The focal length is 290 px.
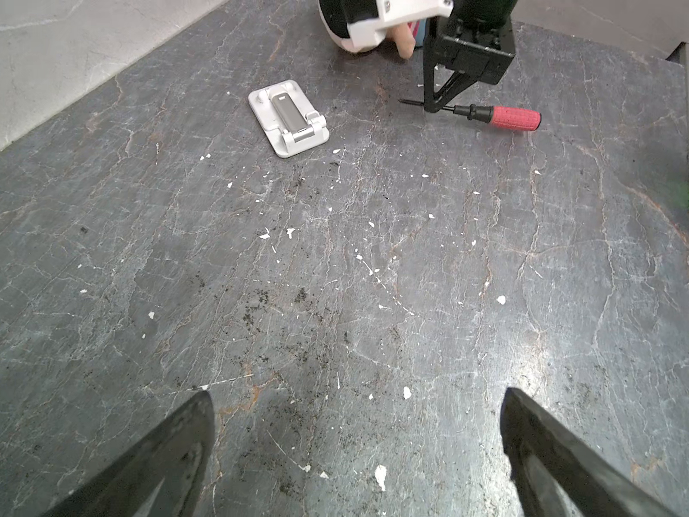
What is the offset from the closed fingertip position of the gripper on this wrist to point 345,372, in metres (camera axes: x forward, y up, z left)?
(0.134, -0.036, 0.003)

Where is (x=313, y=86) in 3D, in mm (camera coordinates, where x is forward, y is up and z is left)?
(388, 219, 42)

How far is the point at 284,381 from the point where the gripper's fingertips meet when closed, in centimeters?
14.7

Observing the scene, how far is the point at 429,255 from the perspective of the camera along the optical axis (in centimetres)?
27.1

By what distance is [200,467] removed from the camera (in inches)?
3.64

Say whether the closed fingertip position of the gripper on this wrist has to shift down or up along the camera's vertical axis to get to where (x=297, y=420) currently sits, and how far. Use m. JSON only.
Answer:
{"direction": "down", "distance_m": 0.062}

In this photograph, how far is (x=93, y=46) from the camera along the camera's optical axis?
405mm

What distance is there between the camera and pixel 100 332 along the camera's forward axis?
0.251m

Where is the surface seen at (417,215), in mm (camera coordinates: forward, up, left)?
(291, 41, -75)

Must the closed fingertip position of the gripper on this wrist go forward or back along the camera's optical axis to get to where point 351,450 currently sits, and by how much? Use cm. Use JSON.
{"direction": "forward", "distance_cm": 11.1}

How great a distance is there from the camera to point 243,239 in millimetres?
286

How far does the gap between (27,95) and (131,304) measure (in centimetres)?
33.5

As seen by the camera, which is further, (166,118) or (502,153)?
(166,118)

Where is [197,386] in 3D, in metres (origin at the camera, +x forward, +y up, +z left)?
(0.230, -0.091, 0.112)

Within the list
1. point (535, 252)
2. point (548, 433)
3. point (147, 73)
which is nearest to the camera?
point (548, 433)

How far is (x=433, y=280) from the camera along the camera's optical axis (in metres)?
0.260

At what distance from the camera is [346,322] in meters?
0.247

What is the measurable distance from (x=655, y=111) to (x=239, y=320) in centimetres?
54.8

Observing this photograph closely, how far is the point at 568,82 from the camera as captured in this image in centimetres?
37.7

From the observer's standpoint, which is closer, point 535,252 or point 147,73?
point 535,252

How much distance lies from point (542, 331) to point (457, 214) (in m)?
0.124

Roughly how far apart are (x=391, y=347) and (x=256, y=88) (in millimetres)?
356

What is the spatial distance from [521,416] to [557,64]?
1.672ft

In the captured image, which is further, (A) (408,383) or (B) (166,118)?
(B) (166,118)

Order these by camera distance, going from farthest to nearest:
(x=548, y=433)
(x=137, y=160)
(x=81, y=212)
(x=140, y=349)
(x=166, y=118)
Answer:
(x=166, y=118), (x=137, y=160), (x=81, y=212), (x=140, y=349), (x=548, y=433)

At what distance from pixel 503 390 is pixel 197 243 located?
0.956 feet

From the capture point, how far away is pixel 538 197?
29.6 cm
